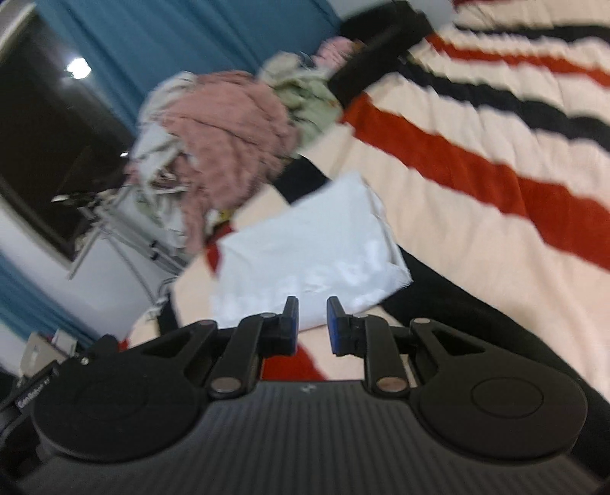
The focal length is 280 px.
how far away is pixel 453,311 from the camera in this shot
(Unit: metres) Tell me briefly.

Close to 0.253 metres.

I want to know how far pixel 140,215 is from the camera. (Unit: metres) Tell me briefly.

It's roughly 1.374 metres from the lens.

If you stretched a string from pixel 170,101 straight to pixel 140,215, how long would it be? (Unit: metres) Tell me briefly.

0.691 metres or so.

